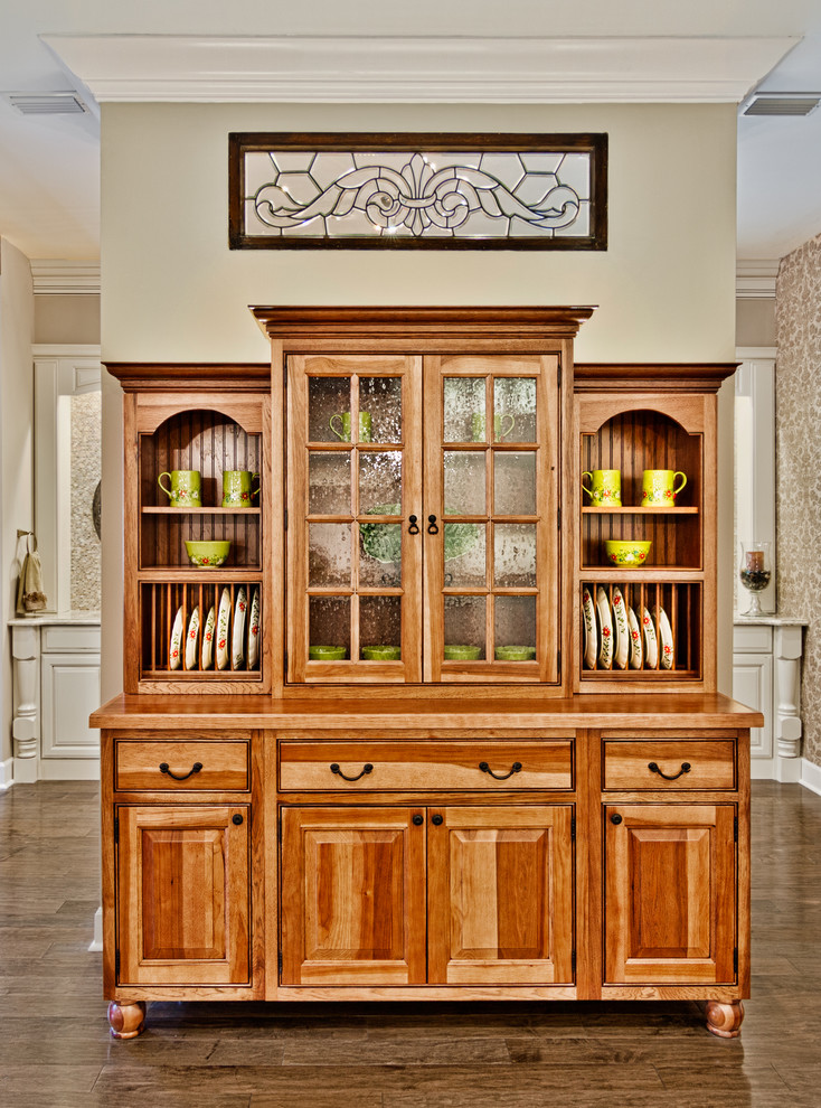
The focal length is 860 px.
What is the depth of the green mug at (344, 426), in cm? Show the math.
Opposite edges: (328, 426), (371, 426)
Physical size ≈ 13.0 cm
Size in the image = 371 - 328 = 43 px
Distance from the camera = focal length · physical size / size in the image = 860 · 13.0 / 43 = 260.0 cm
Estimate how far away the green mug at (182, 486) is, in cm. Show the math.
Opposite edges: (158, 485), (200, 485)
Physical size ≈ 14.0 cm
Size in the image = 200 - 158 = 42 px
Distance from the camera = focal length · physical size / size in the image = 860 · 14.0 / 42 = 286.7 cm
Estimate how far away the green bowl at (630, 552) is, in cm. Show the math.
Opposite edges: (604, 544), (651, 544)
Physical size ≈ 15.6 cm
Size in the image = 651 - 604 = 47 px
Distance from the camera = focal length · physical size / size in the image = 860 · 15.6 / 47 = 285.4 cm
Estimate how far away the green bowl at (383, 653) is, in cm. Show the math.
Opposite edges: (361, 652), (400, 652)
Physical size ≈ 11.9 cm
Size in the image = 400 - 361 = 39 px
Distance from the camera = focal length · physical size / size in the image = 860 · 11.9 / 39 = 262.4 cm
